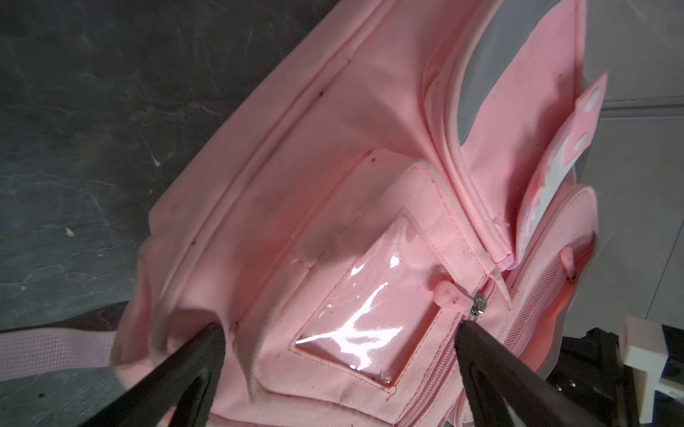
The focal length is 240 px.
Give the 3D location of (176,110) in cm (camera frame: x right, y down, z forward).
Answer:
(-9.9, -5.2, 14.3)

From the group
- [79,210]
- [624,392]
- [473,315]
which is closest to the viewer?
[79,210]

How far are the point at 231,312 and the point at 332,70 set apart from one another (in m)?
0.10

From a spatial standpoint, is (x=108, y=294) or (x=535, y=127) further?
(x=535, y=127)

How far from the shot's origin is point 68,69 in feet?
0.38

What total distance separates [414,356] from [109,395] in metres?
0.20

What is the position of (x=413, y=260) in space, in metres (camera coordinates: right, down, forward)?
(0.038, 0.028, 0.124)

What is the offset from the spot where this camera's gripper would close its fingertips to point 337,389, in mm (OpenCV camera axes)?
(-1, 37, 27)

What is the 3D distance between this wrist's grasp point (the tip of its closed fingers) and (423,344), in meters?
0.08

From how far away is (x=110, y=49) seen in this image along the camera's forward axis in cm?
12.3

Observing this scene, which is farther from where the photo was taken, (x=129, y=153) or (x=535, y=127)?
(x=535, y=127)

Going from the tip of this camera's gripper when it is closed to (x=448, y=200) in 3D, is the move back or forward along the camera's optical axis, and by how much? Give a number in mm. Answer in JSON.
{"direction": "forward", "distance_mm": 27}

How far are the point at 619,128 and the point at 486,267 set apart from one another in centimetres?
82.3

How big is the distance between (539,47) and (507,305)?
17.2cm

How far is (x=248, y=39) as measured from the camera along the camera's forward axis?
0.15m

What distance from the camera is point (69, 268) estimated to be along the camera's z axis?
132mm

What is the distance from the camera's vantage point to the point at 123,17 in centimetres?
12.3

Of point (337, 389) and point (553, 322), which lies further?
point (553, 322)

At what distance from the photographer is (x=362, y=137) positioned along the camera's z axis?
11.1cm

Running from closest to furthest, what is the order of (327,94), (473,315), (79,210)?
(327,94)
(79,210)
(473,315)

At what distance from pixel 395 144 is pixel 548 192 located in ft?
0.48

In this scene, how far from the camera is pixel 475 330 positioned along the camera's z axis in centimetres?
8.2

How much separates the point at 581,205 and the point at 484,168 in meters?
0.16

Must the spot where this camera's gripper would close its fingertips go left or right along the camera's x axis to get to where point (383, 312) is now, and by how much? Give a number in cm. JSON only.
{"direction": "right", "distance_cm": 2.3}

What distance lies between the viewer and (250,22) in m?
0.15

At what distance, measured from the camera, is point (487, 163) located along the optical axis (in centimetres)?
14.9

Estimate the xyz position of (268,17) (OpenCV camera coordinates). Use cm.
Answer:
(-4.8, -11.5, 15.9)
